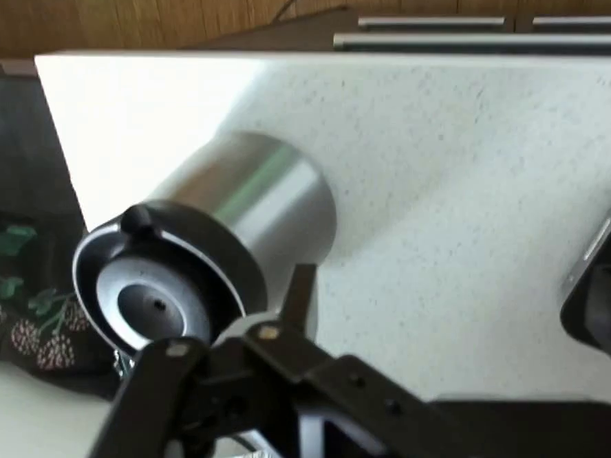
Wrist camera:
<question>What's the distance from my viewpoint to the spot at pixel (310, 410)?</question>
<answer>about 3.7 in</answer>
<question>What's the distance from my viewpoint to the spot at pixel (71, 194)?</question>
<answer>about 44.8 in</answer>
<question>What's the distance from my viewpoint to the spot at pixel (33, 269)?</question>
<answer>about 42.4 in</answer>
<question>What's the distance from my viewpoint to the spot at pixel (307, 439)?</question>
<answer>about 3.9 in</answer>
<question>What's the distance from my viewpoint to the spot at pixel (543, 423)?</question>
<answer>about 3.4 in</answer>
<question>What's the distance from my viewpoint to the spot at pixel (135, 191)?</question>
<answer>about 21.5 in</answer>
